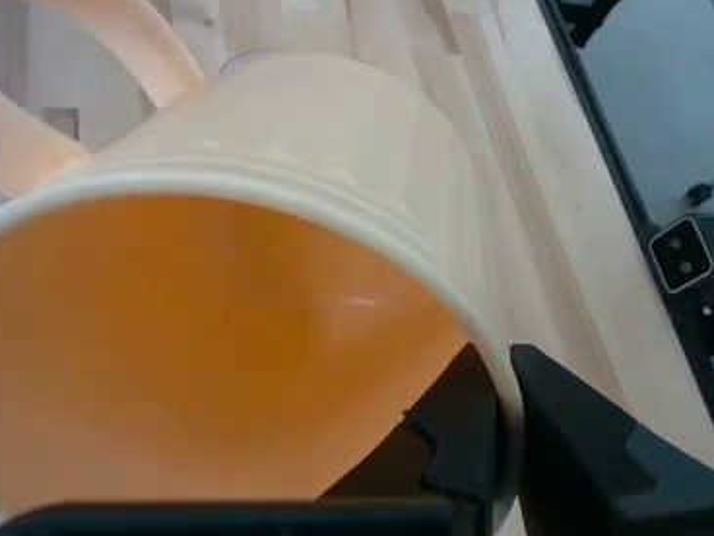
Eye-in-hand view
The point at [553, 502] lies at roughly 72 mm from the camera.
The Euclidean distance from the point at [226, 92] to the point at [553, 502] measures 89 mm.
The distance from the camera to the point at [660, 103] exceeds that to the point at [229, 109] by 1728 mm.
Looking through the camera, the point at [324, 257] is about 164 mm away.
